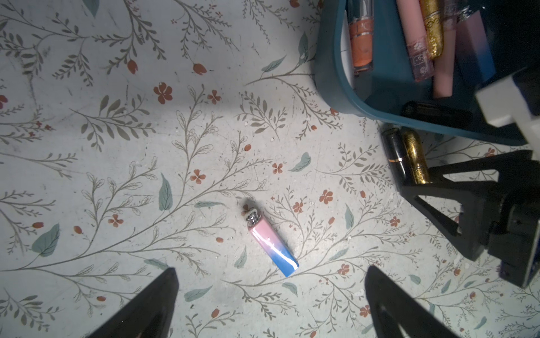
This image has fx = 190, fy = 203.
Which side would I find the gold glitter lipstick near column 430, row 12 on relative to my fingers, left or right?
right

what's the forward distance to the pink-and-blue lipstick near column 265, row 235 from the fingertips along the tool axis
(Unit: m) Roughly is fine. Number only.
0.08

Looking at this photo, what's the depth of the gold glitter lipstick near column 430, row 12 (m)? Roughly is fine. Number only.
0.19

